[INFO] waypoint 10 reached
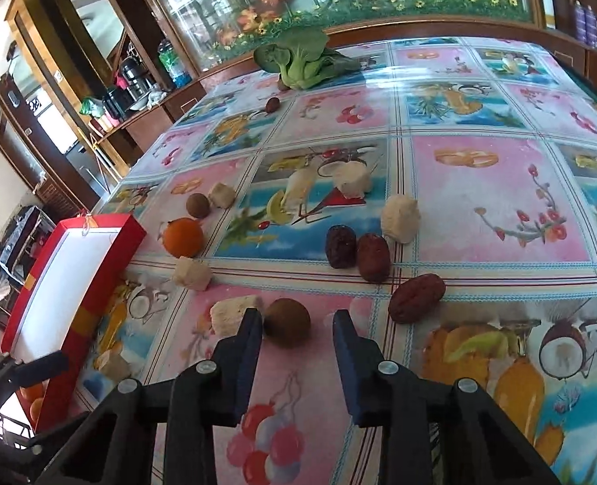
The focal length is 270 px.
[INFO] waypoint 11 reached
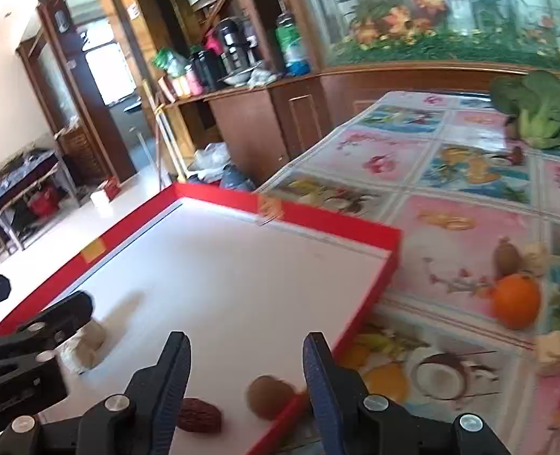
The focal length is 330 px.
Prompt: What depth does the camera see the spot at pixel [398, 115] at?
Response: roughly 0.508 m

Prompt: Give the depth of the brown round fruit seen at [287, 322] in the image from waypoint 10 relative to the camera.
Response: roughly 0.124 m

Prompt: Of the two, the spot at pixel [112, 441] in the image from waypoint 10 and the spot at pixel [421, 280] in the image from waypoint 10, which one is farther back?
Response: the spot at pixel [421, 280] in the image from waypoint 10

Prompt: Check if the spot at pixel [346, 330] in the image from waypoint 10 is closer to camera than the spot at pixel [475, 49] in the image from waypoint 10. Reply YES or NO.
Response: YES

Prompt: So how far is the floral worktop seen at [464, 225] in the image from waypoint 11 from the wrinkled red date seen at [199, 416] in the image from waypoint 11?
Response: roughly 0.248 m

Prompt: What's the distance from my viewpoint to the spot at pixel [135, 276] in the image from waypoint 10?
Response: roughly 0.226 m

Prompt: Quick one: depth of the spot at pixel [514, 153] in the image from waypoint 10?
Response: roughly 0.158 m

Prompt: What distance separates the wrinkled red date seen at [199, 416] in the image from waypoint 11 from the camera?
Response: roughly 0.146 m

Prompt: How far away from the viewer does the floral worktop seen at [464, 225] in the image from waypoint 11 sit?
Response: roughly 0.253 m

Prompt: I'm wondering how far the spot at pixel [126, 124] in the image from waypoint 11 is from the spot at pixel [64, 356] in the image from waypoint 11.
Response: roughly 4.632 m

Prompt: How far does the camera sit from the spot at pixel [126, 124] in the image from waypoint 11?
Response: roughly 4.087 m

